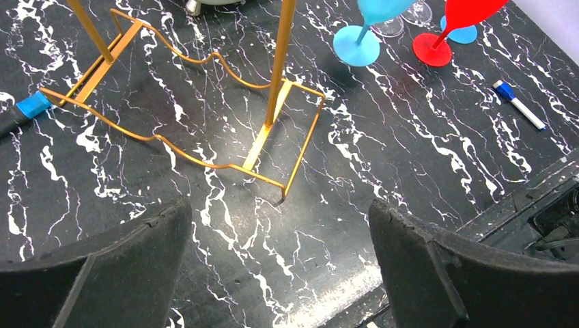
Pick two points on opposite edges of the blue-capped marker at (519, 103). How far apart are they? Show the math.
Physical span ≈ 11.2 cm
Endpoints: (496, 82), (546, 127)
Span in pixels = √((546 - 496)² + (127 - 82)²) = 67 px
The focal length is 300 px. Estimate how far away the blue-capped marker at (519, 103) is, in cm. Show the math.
Distance = focal length · physical span / span in pixels = 300 · 11.2 / 67 = 50.1 cm
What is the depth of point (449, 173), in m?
0.451
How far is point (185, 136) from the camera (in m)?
0.419
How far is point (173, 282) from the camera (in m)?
0.125
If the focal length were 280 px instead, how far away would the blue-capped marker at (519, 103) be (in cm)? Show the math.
Distance = focal length · physical span / span in pixels = 280 · 11.2 / 67 = 46.8 cm
